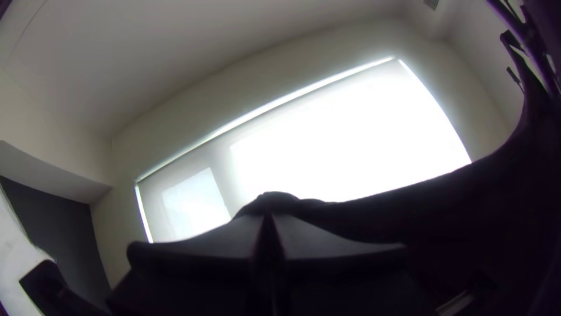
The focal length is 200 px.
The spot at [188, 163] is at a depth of 1.012 m.
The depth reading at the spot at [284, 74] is 1.045 m.
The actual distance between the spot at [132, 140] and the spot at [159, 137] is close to 0.239 m.
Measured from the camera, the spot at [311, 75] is 1.022 m away.
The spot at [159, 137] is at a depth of 1.076 m.
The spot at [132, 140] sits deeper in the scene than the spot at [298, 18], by 0.179 m.
